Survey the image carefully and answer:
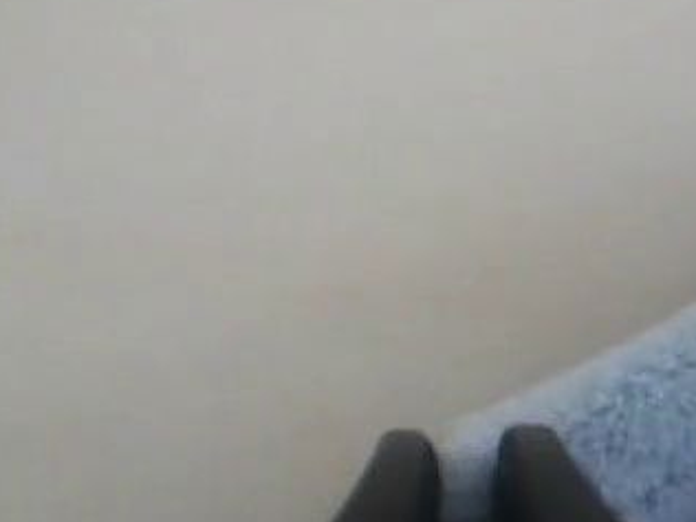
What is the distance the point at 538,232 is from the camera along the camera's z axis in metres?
0.171

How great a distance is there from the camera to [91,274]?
0.171 meters

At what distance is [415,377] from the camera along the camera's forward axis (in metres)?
0.169

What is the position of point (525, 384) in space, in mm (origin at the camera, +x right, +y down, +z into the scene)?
(28, 19, 169)

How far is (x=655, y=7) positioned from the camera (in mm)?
173

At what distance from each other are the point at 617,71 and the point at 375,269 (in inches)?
1.99

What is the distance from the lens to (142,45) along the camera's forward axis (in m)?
0.173

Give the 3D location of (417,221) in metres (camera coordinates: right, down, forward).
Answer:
(0.011, -0.006, 0.171)

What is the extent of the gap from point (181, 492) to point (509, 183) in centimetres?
7.0

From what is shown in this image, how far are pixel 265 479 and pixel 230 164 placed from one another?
0.049m

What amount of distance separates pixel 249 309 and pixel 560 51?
0.064 m

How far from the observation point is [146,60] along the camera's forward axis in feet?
0.567

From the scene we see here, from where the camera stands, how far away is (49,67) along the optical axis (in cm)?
17.3

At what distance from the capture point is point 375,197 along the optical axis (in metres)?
0.171

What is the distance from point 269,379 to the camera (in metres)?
0.170

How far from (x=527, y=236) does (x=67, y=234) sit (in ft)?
0.233

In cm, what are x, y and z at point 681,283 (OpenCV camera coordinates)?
(5.3, 0.4, 16.9)

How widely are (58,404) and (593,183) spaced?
0.293 feet
